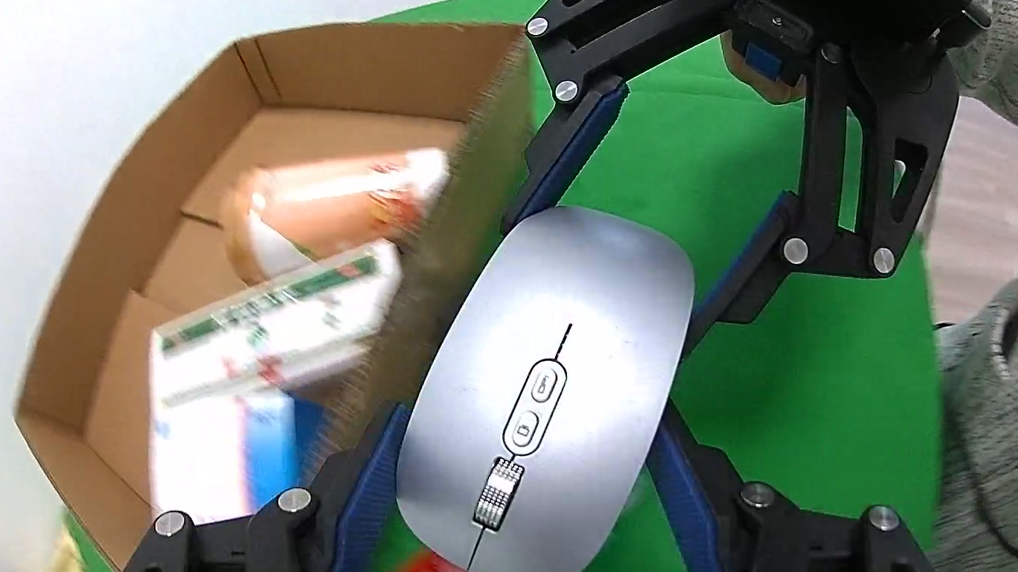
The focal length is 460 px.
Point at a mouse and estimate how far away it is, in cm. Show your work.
Location: (544, 393)
Edges: (439, 348), (652, 441)
Apparent size = √((652 - 439)² + (441 - 348)²) = 232 px
Actual size ≈ 5.6 cm
Distance = focal length × actual size / apparent size = 460 × 5.6 / 232 = 11.1 cm
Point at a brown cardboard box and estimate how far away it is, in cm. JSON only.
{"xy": [324, 90], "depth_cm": 40.4}
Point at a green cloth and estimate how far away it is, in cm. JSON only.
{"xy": [821, 399], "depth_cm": 20.8}
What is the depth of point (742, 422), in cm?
21.6
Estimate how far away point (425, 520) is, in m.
0.10
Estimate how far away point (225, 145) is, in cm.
40.0
